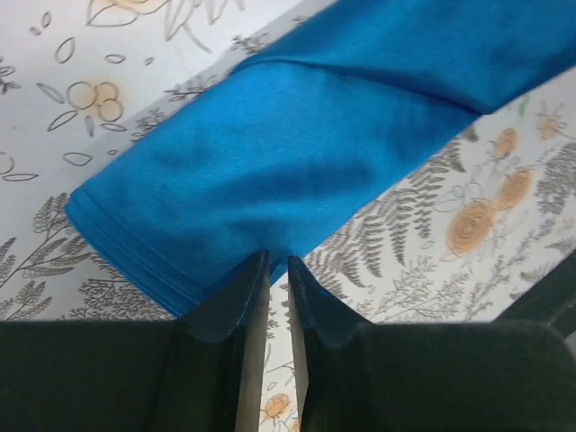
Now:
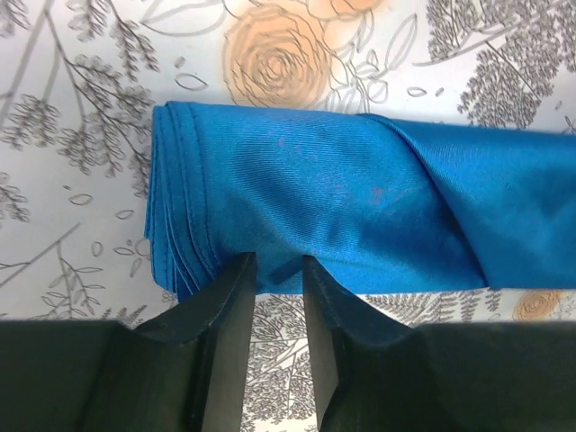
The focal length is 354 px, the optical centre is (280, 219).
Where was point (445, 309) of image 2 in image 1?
[372, 235]
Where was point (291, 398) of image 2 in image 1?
hidden
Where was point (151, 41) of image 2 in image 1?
out of view
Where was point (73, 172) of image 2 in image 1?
out of view
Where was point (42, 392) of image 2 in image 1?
on the gripper
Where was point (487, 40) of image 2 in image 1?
out of view
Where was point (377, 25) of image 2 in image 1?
out of view
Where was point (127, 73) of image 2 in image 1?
out of view
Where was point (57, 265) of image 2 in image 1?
out of view
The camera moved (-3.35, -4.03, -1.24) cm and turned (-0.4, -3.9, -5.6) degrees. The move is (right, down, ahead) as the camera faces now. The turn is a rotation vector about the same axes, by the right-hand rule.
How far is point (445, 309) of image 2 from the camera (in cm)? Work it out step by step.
Same point in image 1: (372, 235)
Lens distortion: small
Without the rotation = (372, 235) rotated by (0.4, 3.9, 5.6) degrees = (396, 243)
Parallax in y = 243 - 309 = -66 px
Pixels from centre = 243 - 219 = 24 px
Depth = (focal length * move down - pixels from centre * move ahead) / parallax = (354 * (-4.03) - 24 * (-1.24)) / (-66) = (-1426.62 - (-29.76)) / (-66) = -1396.86 / (-66) = 21.2 cm
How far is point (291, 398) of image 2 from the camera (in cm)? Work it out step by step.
Same point in image 1: hidden, so can't triangulate
Depth by eye: about 20.6 cm
